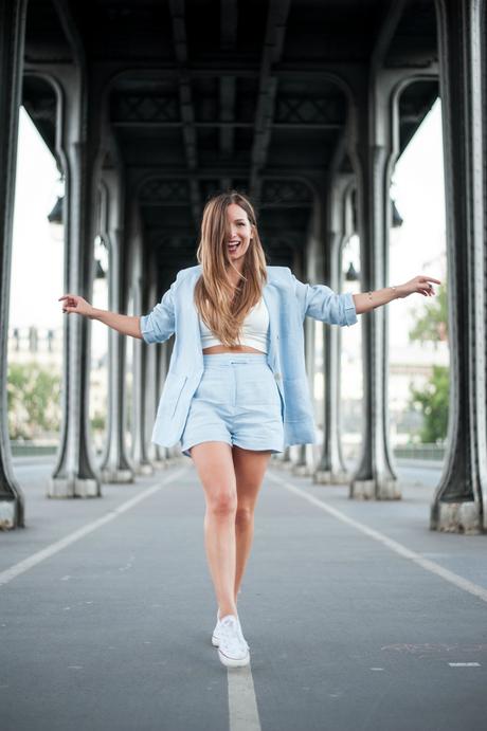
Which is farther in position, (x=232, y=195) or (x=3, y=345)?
(x=3, y=345)

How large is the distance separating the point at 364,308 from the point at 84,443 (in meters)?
16.3

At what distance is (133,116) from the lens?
91.7 ft

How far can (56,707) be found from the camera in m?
4.51

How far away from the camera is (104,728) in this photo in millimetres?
4168

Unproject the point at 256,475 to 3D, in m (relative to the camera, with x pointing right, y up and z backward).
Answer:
(0.06, -0.52, -5.57)

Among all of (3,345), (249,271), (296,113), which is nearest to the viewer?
(249,271)

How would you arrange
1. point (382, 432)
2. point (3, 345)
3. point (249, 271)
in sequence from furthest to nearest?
point (382, 432) > point (3, 345) > point (249, 271)

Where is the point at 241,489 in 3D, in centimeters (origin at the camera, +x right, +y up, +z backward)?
(-1, -60, -563)

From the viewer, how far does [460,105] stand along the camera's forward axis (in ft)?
44.9

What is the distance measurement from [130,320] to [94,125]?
57.6ft

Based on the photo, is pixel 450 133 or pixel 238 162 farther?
pixel 238 162

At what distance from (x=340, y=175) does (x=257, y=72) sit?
397 inches

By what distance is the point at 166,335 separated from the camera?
5.74 m

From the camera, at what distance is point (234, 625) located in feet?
17.5

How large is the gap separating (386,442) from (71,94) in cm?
897

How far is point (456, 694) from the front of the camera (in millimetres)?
4727

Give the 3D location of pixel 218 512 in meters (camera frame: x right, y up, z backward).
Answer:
(-0.11, -0.67, -5.36)

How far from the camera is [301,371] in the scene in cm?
568

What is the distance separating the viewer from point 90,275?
73.0 feet

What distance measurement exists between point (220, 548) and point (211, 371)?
81cm

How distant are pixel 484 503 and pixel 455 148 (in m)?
4.14

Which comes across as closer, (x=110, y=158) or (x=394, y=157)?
(x=394, y=157)
